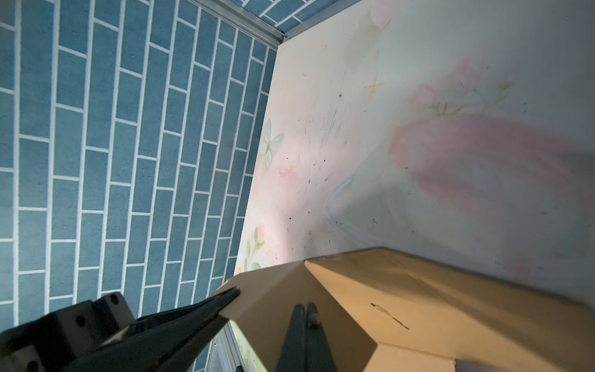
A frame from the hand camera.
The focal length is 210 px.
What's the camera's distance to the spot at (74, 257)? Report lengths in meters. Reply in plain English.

From where the picture was taken, the spot at (74, 257) is about 0.443 meters away.

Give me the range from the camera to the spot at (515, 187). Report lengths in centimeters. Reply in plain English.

The distance between the lens and the spot at (515, 187) is 16.0 centimeters.

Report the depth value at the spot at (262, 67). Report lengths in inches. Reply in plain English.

The estimated depth of the spot at (262, 67) from the camera is 21.9 inches.

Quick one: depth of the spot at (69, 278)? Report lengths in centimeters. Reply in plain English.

Relative to the camera, the spot at (69, 278) sits at a depth of 44.7 centimeters.

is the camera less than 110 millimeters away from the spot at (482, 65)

no

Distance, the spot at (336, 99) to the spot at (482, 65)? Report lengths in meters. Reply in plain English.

In the real scene, the spot at (336, 99) and the spot at (482, 65) are separated by 0.182 meters, point to point.

